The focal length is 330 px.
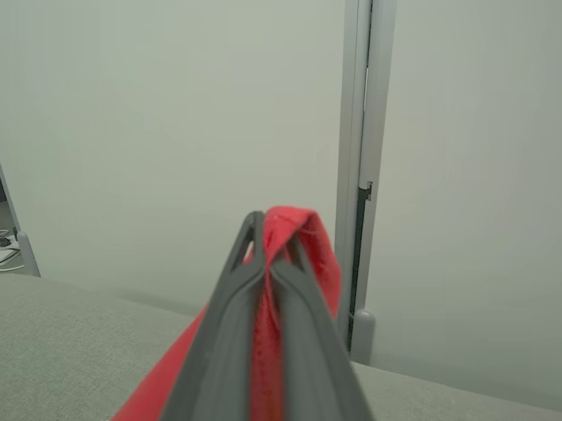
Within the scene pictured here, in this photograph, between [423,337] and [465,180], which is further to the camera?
[423,337]

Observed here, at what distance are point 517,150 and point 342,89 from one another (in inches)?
10.16

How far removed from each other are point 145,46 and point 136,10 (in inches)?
2.44

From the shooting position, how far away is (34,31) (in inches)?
26.47

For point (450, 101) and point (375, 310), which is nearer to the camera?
point (450, 101)

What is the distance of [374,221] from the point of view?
563mm

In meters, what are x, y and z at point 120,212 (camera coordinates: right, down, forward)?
(-0.390, 0.004, 0.778)

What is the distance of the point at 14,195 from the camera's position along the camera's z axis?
3.008ft

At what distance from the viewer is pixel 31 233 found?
0.956 meters

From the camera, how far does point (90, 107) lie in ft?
2.270

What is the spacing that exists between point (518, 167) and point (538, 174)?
27 mm

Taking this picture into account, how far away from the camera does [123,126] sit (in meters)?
0.680

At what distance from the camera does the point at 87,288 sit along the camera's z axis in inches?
37.34

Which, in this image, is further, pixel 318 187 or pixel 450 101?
pixel 318 187

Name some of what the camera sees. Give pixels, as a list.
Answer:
- red cloth (326, 268)

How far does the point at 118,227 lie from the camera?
2.630ft

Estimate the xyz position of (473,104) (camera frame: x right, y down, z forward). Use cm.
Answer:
(26.2, -14.5, 44.9)

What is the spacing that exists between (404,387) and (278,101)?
17.29 inches
